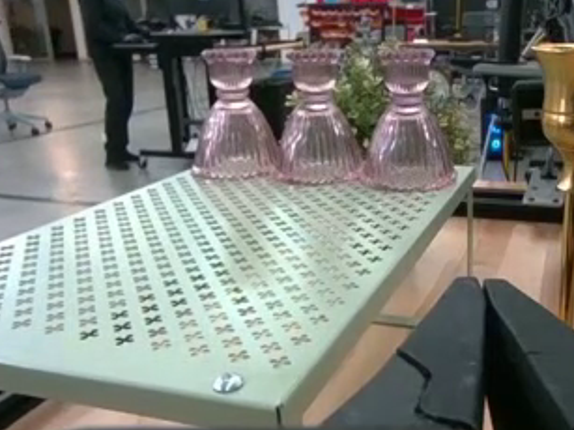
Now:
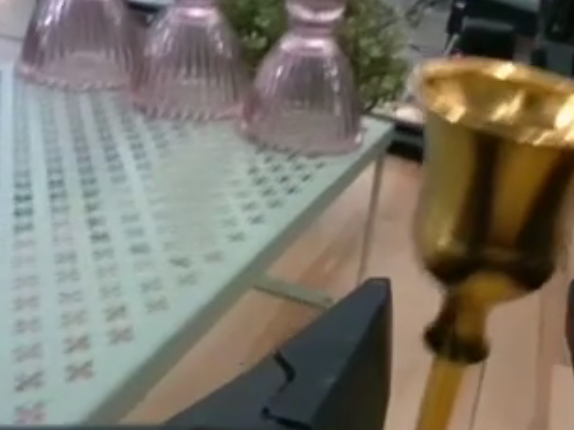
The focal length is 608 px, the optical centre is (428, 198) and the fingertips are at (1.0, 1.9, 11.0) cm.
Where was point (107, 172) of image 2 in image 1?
[275, 228]
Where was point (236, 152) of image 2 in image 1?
[364, 201]
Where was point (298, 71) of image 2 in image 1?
[401, 132]
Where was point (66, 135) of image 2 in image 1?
[239, 209]
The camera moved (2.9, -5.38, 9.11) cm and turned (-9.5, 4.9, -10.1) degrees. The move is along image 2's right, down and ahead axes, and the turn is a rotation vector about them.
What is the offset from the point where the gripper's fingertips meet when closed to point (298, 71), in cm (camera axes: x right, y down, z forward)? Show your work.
Match in image 1: (401, 132)
Lens distortion: small
Corrected for the turn = (401, 132) rotated by (9.5, -4.9, 10.1) degrees = (369, 18)
Parallax in x = 369 - 298 = 71 px
Pixels from centre = 369 - 428 = -59 px
Depth = (focal length * move right - pixels from centre * move ahead) / parallax = (608 * 2.9 - (-59) * 9.11) / 71 = (1763.2 - (-537.49)) / 71 = 2300.69 / 71 = 32.4 cm
Right of the camera = (x - centre x) * depth / focal length = (298 - 428) * 32.4 / 608 = -6.9 cm
Down from the camera = (y - centre y) * depth / focal length = (71 - 198) * 32.4 / 608 = -6.8 cm
From the fingertips = (right, down, depth) - fingertips = (-6.9, -6.8, 32.4) - (1.0, 1.9, 11.0) = (-7.9, -8.7, 21.4) cm
If I closed now, would that point be between the fingertips? no
